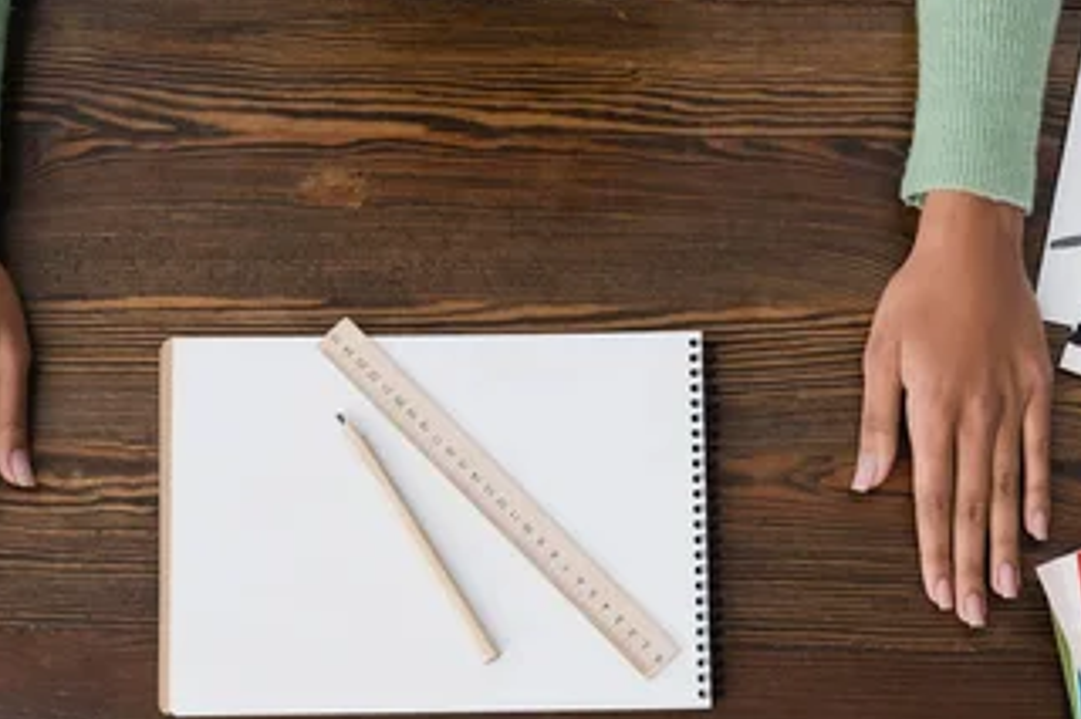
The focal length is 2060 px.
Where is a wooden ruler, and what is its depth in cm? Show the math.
Location: (501, 501)
Edge pixels: (332, 329), (667, 666)
Apparent size = sqrt((667 - 332)**2 + (666 - 329)**2) = 475 px
Real size ~ 26.6 cm
Distance from the camera = focal length * real size / apparent size = 2060 * 26.6 / 475 = 115.4 cm
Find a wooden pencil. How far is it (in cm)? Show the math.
Location: (423, 541)
Edge pixels: (339, 413), (494, 659)
Apparent size = sqrt((494 - 339)**2 + (659 - 413)**2) = 291 px
Real size ~ 16.0 cm
Distance from the camera = focal length * real size / apparent size = 2060 * 16.0 / 291 = 113.3 cm
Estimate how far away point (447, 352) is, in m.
1.164
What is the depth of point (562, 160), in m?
1.190
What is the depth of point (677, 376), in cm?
116.3
